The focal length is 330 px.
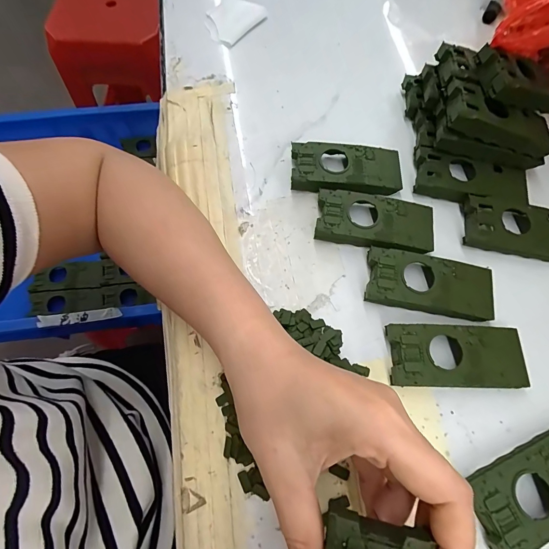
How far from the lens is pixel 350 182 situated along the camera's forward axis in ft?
1.002

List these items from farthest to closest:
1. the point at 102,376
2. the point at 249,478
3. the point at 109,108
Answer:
the point at 109,108
the point at 102,376
the point at 249,478

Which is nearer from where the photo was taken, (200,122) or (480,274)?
(480,274)

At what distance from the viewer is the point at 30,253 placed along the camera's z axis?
0.208m

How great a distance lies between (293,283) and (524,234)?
207mm

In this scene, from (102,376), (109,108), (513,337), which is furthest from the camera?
(109,108)

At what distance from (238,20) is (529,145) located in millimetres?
341

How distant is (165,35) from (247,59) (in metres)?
0.101

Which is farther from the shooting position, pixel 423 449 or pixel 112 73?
pixel 112 73

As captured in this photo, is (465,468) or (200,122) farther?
(200,122)

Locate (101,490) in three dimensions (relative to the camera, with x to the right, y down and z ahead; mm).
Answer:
(-150, 188, 285)

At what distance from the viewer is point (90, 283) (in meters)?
0.504

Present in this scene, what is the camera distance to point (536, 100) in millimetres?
300

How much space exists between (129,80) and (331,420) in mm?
955

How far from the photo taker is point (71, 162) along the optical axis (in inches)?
9.76

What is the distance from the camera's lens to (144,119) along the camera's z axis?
0.573 meters

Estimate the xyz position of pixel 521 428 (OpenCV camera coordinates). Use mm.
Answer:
(186, 116, 247)

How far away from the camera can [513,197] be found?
11.78 inches

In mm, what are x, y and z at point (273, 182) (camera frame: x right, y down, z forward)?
(-1, -91, 325)

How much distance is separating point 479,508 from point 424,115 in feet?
1.095

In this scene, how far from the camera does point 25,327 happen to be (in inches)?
16.95

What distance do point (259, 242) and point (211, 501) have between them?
0.204 m

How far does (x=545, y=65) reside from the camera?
1.081 ft
